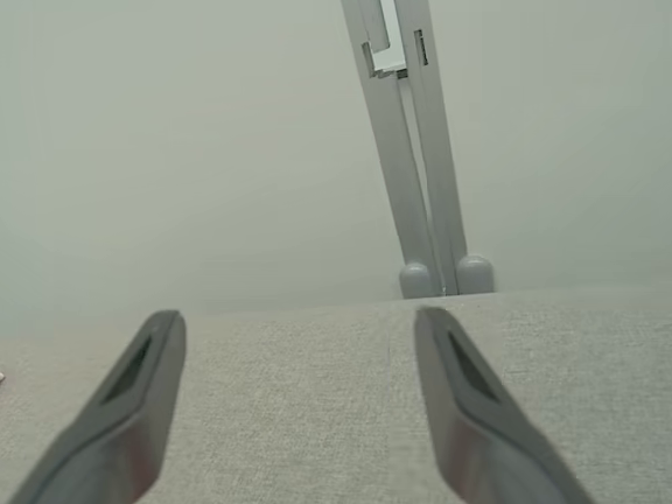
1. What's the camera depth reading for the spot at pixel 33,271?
About 89.4 cm
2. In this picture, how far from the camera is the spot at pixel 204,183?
About 73.8 cm
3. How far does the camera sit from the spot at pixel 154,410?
About 8.4 cm
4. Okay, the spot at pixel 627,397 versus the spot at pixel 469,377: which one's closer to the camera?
The spot at pixel 469,377
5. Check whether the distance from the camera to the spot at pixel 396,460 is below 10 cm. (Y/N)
N
